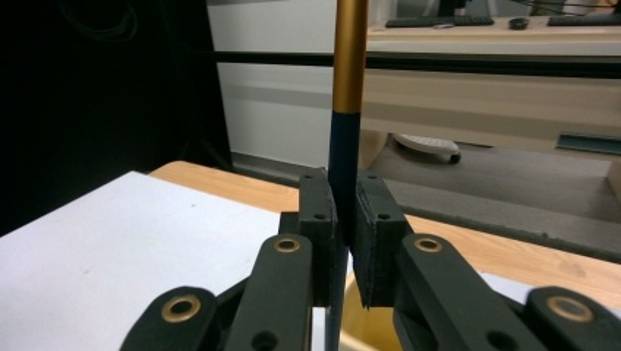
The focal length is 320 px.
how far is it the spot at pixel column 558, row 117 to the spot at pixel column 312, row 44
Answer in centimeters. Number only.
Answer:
97.5
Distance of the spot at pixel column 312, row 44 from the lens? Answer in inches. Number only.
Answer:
54.4
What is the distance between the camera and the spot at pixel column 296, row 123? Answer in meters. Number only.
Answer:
1.606
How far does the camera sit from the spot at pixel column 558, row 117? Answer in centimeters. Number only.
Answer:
110.7
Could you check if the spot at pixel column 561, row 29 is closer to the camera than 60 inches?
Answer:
Yes
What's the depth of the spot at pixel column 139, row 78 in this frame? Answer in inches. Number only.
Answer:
50.6
